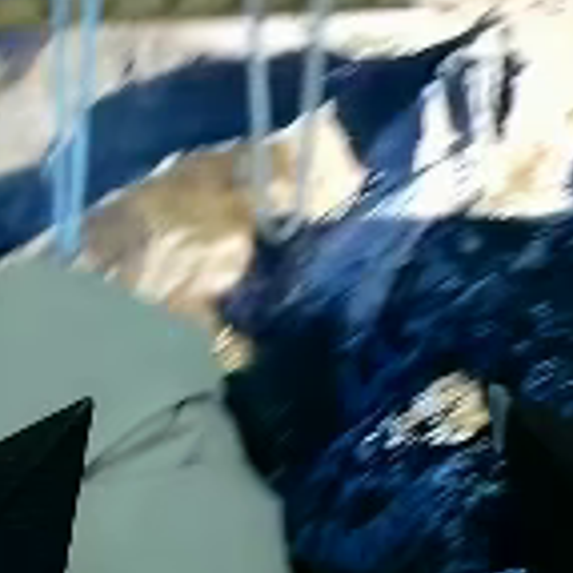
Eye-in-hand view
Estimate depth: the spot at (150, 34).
19.2 inches
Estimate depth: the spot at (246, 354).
18.2 inches
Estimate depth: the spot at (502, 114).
17.3 inches
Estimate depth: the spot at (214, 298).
18.4 inches
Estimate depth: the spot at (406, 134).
17.7 inches
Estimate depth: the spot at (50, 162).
19.6 inches
